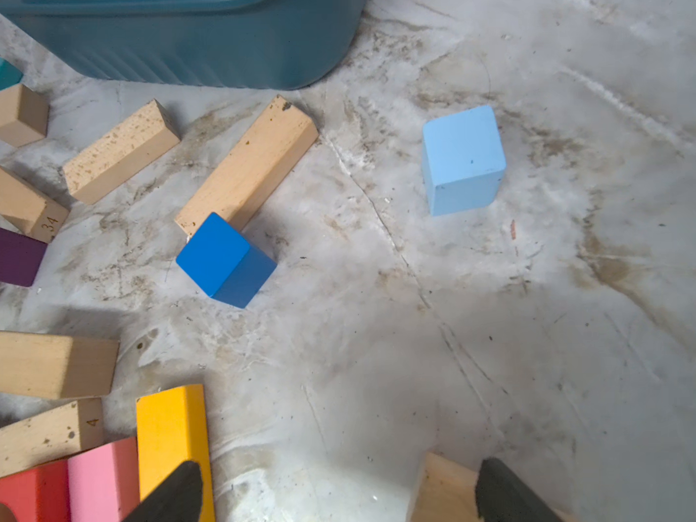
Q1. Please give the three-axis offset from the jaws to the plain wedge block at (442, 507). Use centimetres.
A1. right 3.4, down 2.5 and forward 0.8

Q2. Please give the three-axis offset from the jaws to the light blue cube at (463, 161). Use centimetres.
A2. right 4.9, up 7.1 and forward 8.2

